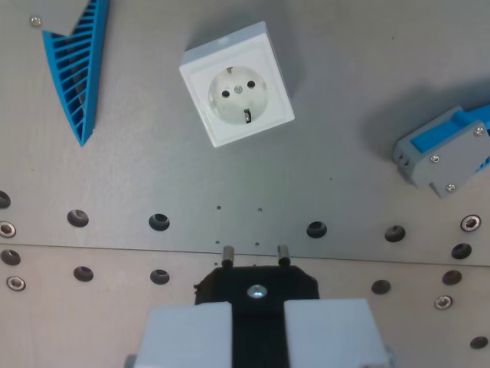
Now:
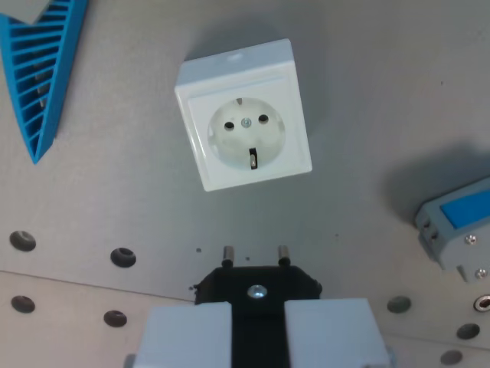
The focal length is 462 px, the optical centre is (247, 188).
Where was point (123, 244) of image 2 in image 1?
[157, 211]
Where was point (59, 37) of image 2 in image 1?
[89, 43]
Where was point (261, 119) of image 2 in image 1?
[249, 85]
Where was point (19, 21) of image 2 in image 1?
[59, 35]
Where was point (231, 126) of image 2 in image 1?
[227, 94]
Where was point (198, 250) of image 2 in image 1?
[218, 207]
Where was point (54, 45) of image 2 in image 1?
[86, 50]
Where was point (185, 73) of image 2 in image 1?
[186, 57]
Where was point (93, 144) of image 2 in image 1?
[124, 128]
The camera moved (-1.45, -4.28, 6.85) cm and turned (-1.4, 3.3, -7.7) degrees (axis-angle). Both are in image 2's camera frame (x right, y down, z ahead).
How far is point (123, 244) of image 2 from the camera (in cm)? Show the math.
Match in image 1: (157, 211)
Lens distortion: small
Corrected for the turn = (157, 211) rotated by (1.4, -3.3, 7.7) degrees = (128, 186)
Shift in y = 186 - 244 = -58 px
Pixels from centre = 186 - 188 = -2 px
Depth = (focal length × move down - pixels from centre × move ahead) / shift = (462 × (-4.28) - (-2) × 6.85) / (-58) = (-1977.36 - (-13.7)) / (-58) = -1963.66 / (-58) = 33.9 cm
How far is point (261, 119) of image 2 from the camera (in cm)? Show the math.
Match in image 1: (249, 85)
Lens distortion: small
Corrected for the turn = (249, 85) rotated by (1.4, -3.3, 7.7) degrees = (237, 72)
Shift in y = 72 - 119 = -47 px
Pixels from centre = 72 - 188 = -116 px
Depth = (focal length × move down - pixels from centre × move ahead) / shift = (462 × (-4.28) - (-116) × 6.85) / (-47) = (-1977.36 - (-794.6)) / (-47) = -1182.76 / (-47) = 25.2 cm
